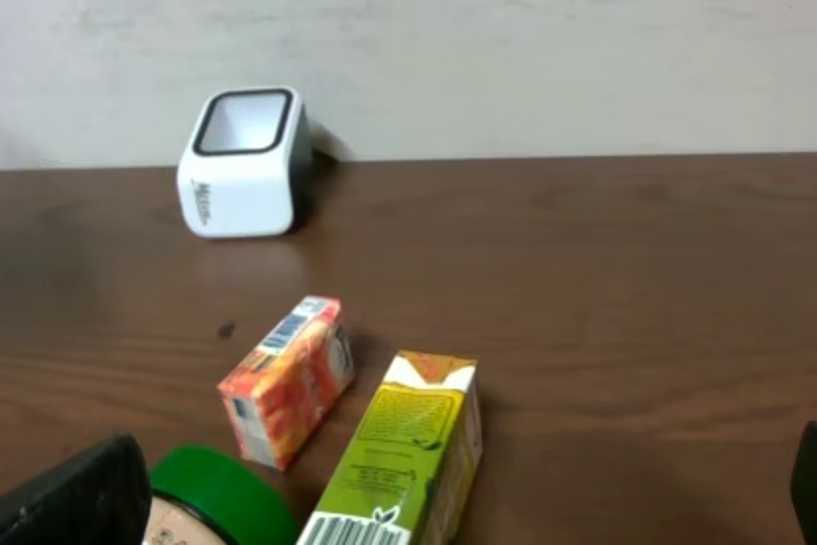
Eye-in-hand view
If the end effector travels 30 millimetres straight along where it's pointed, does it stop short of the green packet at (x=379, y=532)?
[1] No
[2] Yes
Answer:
[2]
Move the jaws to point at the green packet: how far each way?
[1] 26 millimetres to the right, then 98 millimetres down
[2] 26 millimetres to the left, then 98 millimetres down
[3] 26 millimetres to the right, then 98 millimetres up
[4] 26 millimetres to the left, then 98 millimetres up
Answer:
[2]
